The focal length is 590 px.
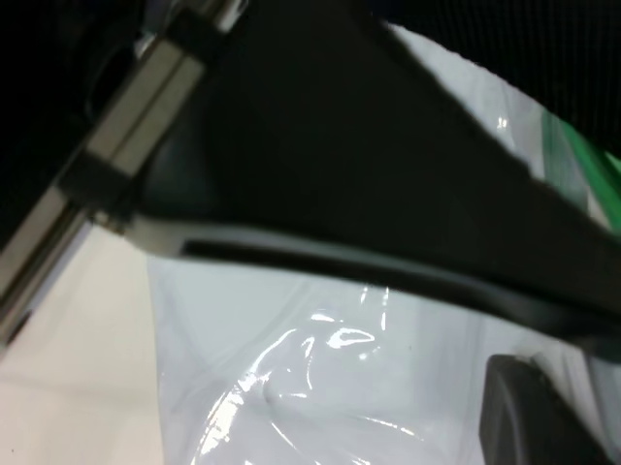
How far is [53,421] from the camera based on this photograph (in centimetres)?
29.5

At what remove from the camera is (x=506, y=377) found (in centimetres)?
11.2

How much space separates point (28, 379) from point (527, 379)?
279 millimetres

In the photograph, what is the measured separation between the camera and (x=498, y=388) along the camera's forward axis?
0.364 feet

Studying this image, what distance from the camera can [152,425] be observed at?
0.259 metres

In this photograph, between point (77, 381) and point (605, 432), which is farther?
point (77, 381)

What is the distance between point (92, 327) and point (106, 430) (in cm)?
5.0

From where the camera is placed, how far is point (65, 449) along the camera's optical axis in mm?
286

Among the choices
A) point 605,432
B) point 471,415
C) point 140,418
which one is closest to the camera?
point 605,432

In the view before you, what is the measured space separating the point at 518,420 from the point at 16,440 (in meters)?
0.290

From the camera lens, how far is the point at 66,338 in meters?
0.303

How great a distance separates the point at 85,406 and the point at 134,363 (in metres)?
0.037

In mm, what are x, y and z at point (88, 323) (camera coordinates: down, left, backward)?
(43, 107, -295)

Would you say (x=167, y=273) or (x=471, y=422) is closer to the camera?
(x=471, y=422)

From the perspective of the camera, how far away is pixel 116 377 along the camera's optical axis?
277 mm

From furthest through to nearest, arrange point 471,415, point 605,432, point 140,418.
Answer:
point 140,418 → point 471,415 → point 605,432

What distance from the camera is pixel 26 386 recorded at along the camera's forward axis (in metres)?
0.313

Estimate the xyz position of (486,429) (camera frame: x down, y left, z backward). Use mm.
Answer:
(39, -36, -119)

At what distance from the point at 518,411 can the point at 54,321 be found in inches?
10.57

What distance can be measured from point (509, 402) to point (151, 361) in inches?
7.71

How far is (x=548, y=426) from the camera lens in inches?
3.76

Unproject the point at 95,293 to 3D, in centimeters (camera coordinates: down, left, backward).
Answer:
(2.8, 10.5, -29.7)

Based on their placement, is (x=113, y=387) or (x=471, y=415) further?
(x=113, y=387)
